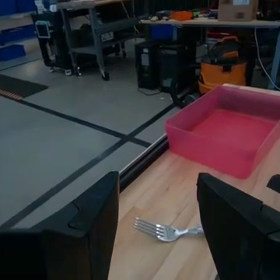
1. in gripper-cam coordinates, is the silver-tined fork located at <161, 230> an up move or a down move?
down
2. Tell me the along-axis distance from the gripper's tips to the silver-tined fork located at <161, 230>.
206 mm
